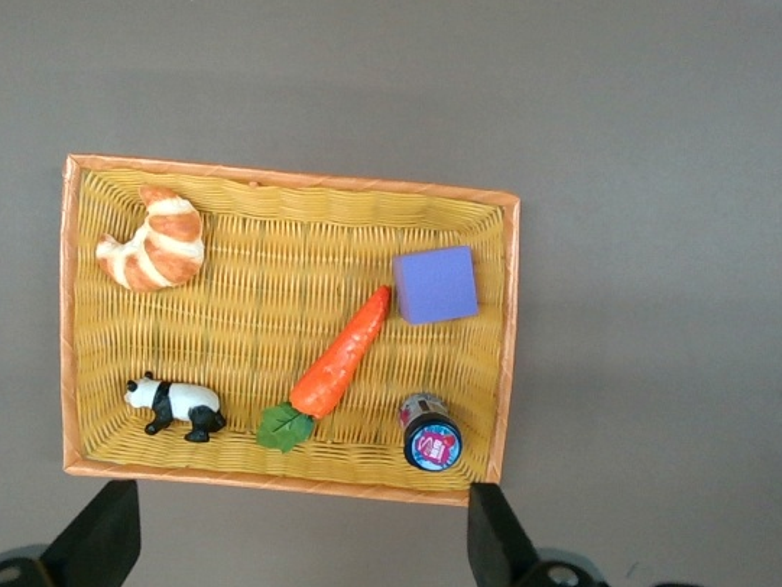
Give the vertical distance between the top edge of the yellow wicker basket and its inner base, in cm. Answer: 6
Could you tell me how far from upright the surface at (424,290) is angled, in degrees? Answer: 88
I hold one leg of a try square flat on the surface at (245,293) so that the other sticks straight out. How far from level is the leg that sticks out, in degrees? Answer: 89
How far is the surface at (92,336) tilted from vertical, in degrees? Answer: 24
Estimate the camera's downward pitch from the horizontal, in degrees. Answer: 83
